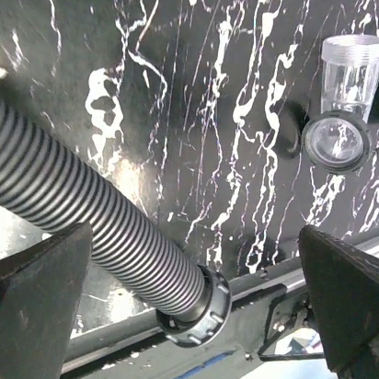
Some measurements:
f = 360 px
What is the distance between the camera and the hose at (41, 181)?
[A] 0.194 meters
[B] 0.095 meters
[A] 0.194 meters
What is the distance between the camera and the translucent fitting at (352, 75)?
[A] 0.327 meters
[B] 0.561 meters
[A] 0.327 meters
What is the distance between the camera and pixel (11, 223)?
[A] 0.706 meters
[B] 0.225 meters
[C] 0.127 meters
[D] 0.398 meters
[B] 0.225 meters
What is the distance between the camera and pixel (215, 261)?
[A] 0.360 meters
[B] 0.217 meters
[A] 0.360 meters
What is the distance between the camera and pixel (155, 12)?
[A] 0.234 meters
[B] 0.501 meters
[A] 0.234 meters
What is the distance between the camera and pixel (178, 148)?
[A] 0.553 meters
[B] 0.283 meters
[B] 0.283 meters
